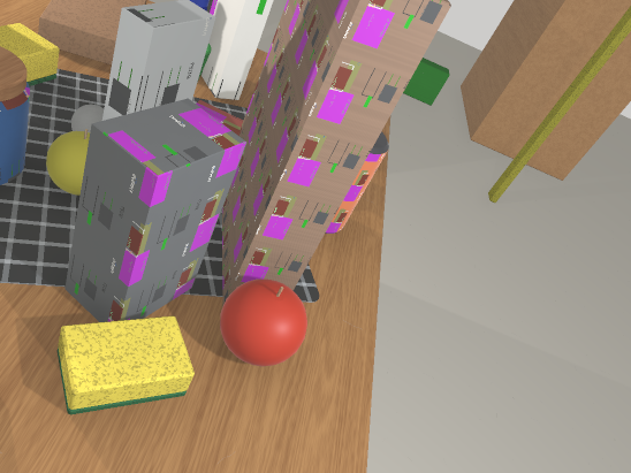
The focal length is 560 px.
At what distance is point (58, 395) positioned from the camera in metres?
0.38

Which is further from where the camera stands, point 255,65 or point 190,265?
point 255,65

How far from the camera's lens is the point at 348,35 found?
34.6cm

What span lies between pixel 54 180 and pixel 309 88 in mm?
268

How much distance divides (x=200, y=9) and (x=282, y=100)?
0.531 feet

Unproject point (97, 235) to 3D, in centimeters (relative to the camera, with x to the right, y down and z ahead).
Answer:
(-15.8, -0.1, 38.9)

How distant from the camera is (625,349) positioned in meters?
2.24

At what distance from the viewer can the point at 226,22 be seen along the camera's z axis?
2.446 ft

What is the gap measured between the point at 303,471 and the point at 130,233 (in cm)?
21.7

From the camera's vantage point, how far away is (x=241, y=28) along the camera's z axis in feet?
2.38

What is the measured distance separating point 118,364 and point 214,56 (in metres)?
0.53

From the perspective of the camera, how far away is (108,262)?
395 millimetres

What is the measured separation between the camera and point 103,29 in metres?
0.73

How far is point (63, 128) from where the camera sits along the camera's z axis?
1.957 feet

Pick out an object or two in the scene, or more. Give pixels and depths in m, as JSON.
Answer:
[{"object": "box", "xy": [86, 15], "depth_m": 0.738}, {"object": "sponge", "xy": [122, 363], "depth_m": 0.381}]

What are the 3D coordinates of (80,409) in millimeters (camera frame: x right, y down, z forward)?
(-163, 119, 369)
